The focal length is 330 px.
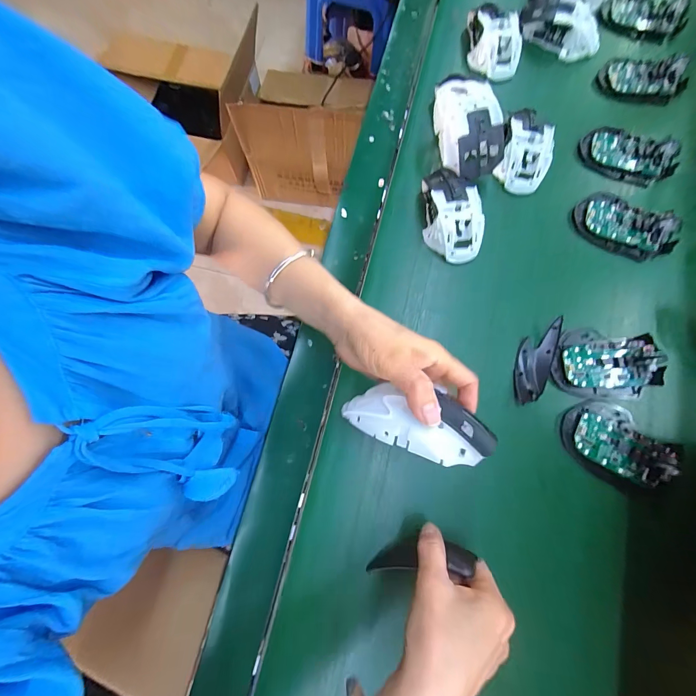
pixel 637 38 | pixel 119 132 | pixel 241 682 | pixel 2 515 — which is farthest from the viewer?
pixel 637 38

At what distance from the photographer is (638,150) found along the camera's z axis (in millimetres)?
415

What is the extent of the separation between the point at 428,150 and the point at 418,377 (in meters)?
0.341

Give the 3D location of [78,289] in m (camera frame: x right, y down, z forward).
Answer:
(-0.143, -0.031, 0.177)

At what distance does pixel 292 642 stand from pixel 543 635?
267mm

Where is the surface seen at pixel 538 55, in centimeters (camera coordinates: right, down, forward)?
(26.6, -40.8, 46.4)

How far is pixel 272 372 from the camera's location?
19.28 inches

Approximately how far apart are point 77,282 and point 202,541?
0.415 meters

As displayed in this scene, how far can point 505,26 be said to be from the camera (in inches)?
16.93

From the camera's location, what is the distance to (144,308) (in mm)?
212

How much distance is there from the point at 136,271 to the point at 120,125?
0.279 feet

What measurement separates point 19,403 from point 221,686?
305 mm

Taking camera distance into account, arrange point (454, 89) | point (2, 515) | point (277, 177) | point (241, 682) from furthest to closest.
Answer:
point (277, 177), point (454, 89), point (241, 682), point (2, 515)

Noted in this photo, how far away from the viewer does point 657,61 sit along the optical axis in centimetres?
44.5

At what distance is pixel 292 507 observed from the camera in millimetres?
329

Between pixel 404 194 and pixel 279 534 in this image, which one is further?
pixel 404 194

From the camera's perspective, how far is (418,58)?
1.462ft

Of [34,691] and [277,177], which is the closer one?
[34,691]

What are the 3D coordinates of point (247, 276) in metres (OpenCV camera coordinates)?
(-0.108, -0.078, 0.358)

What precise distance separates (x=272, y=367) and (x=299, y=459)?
0.193m

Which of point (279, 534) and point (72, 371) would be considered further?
point (279, 534)

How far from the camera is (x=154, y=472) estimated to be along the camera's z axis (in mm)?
236

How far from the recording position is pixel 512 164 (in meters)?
0.396
